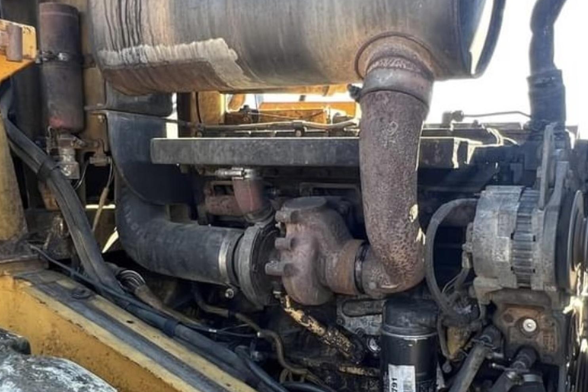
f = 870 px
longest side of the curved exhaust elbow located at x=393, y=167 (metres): 0.400
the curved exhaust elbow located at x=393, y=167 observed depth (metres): 1.352
